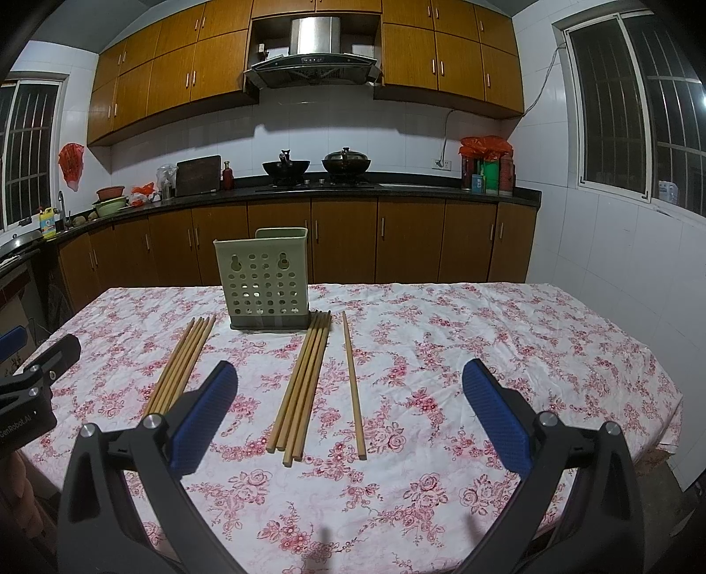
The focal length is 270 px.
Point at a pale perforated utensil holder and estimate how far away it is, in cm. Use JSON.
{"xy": [263, 272], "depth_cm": 36.5}
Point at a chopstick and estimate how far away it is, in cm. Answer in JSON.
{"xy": [302, 359], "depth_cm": 33.0}
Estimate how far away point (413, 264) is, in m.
1.648
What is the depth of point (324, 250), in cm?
157.7
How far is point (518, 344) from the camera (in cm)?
35.7
